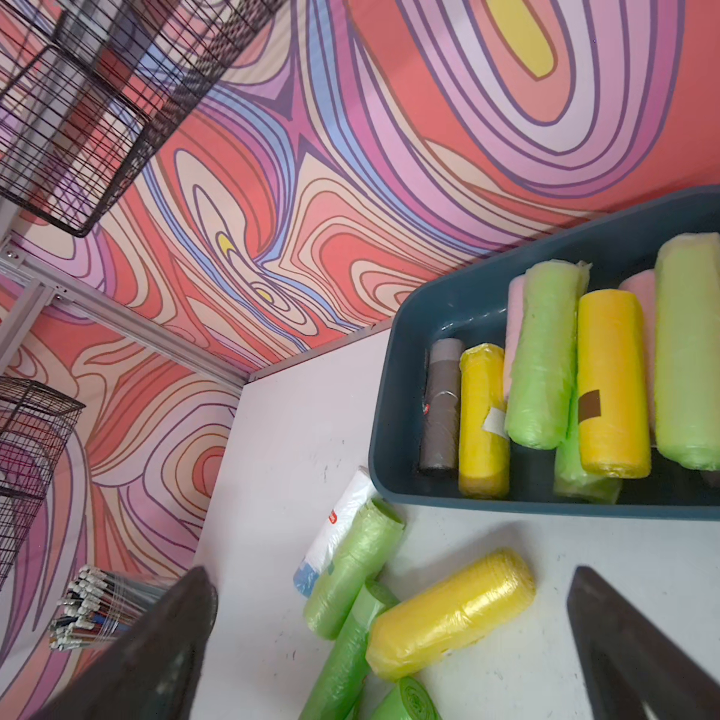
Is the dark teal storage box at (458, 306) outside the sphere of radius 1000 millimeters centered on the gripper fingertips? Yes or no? No
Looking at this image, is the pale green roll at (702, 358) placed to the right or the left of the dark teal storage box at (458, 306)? right
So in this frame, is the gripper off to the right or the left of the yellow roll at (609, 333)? left
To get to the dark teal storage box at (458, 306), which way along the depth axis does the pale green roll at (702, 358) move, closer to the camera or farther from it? farther
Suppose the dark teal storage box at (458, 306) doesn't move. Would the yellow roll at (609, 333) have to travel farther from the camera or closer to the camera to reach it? farther
